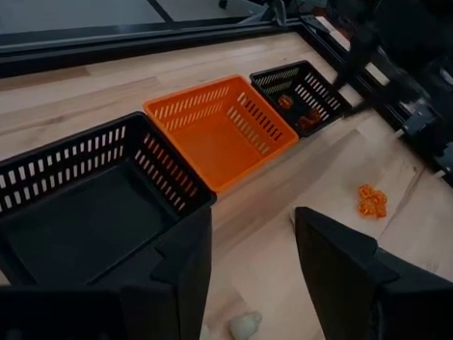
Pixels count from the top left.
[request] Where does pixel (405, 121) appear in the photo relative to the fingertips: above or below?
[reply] above
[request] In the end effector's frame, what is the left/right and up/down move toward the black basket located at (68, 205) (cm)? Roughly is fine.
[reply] left: 15 cm and down: 7 cm
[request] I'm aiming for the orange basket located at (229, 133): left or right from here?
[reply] left
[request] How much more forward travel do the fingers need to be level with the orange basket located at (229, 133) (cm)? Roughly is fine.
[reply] ~31 cm
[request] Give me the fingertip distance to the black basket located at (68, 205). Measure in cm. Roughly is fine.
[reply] ~22 cm
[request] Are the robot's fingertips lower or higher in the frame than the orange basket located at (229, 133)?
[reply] lower
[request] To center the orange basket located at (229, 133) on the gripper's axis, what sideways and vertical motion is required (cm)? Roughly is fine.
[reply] left: 1 cm and down: 4 cm
